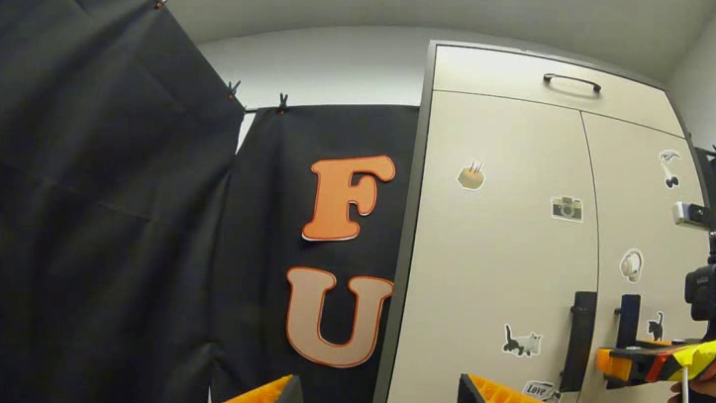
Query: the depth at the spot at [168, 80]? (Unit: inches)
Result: 25.2 inches
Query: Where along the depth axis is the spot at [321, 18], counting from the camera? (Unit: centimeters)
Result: 194.6 centimeters
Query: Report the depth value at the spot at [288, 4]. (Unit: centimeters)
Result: 181.2 centimeters
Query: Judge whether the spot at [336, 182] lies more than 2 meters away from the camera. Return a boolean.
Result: False
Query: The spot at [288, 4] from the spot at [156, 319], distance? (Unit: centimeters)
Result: 225.4 centimeters
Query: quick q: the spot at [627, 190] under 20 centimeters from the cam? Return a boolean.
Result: False
